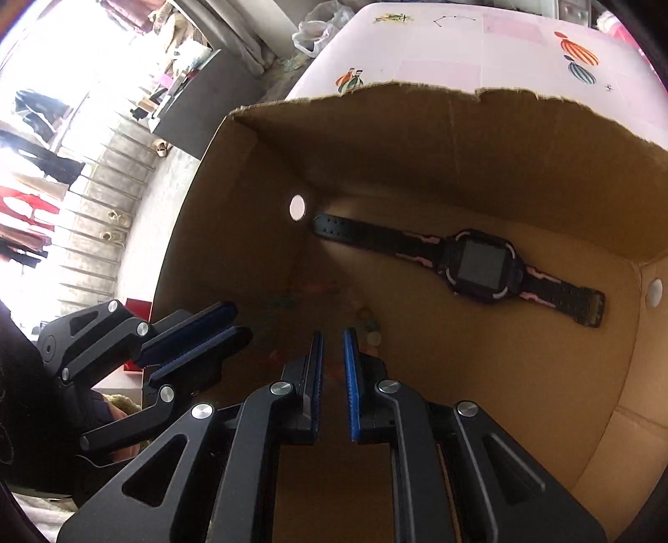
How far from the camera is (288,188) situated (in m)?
0.174

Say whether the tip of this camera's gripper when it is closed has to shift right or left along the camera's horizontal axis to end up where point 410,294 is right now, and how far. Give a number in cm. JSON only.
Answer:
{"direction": "right", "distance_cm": 5.2}

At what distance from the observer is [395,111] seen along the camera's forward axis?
3.69 inches

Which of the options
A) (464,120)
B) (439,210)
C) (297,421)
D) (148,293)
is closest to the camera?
(297,421)

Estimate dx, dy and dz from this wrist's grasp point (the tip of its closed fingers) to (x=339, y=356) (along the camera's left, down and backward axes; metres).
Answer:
(-0.005, 0.022, -0.052)

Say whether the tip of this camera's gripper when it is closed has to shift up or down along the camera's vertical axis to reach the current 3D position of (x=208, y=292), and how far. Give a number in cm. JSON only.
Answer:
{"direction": "up", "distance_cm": 2.8}

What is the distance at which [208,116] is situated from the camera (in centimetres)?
102.6

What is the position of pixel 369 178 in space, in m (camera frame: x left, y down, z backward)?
(-0.026, -0.066, -0.162)

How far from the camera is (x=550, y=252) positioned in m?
0.125

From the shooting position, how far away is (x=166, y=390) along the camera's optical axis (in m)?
0.083

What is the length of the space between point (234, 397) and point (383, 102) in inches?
8.19

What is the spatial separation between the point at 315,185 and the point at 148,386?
0.177m

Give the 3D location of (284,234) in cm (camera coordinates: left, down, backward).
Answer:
(3.4, -3.1, -18.4)

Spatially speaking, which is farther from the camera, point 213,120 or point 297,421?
point 213,120

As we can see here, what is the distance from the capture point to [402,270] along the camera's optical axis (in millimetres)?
173

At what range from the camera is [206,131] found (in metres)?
1.081

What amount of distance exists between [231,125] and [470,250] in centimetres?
15.9

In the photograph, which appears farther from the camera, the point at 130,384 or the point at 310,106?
the point at 130,384

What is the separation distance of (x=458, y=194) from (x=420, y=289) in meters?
0.068

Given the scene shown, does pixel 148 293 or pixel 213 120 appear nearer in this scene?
pixel 213 120

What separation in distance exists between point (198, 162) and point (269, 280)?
1492mm

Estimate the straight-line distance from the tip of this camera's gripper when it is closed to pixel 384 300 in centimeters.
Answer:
6.1

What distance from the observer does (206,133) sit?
42.82 inches

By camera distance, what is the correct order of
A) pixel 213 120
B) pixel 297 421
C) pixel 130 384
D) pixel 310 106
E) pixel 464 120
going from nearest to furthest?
1. pixel 297 421
2. pixel 464 120
3. pixel 310 106
4. pixel 130 384
5. pixel 213 120

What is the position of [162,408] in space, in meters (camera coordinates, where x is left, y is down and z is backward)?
(0.068, 0.053, -0.077)

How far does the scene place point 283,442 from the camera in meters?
0.061

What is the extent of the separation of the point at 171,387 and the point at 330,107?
14.3 centimetres
